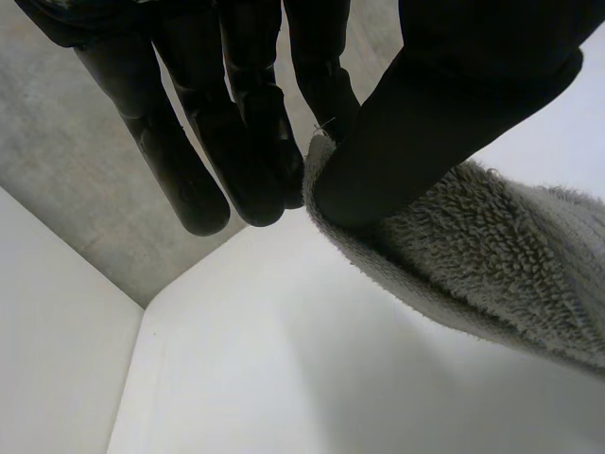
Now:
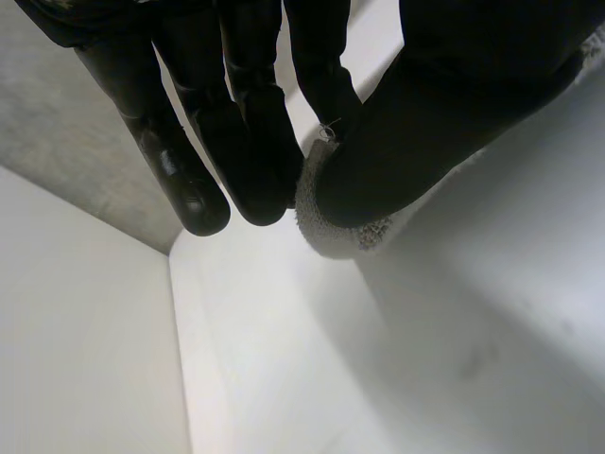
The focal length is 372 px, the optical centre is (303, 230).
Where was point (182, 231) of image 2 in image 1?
[168, 285]
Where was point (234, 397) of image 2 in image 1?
out of view
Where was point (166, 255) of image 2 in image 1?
[143, 309]
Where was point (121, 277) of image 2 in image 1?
[77, 332]
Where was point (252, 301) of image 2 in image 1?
[205, 416]
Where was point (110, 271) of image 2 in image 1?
[66, 323]
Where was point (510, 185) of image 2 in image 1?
[560, 403]
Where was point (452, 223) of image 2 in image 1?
[468, 425]
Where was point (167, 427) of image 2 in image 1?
out of view
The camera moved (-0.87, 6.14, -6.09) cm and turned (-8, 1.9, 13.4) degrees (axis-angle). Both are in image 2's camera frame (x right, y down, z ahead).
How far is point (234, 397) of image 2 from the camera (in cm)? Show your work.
In image 1: out of view, so can't triangulate
Depth ≈ 36.7 cm
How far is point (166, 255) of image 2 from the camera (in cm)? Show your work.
In image 1: (143, 309)
Lens distortion: small
With the camera's turn undone = (143, 309) rotated by (8, -1.9, -13.4) degrees = (149, 293)
Parallax in y = 293 - 255 = 38 px
Pixels from centre = 293 - 230 = 63 px
Depth = (focal length * move down - pixels from centre * move ahead) / parallax = (372 * 6.14 - 63 * (-6.09)) / 38 = (2284.08 - (-383.67)) / 38 = 2667.75 / 38 = 70.2 cm
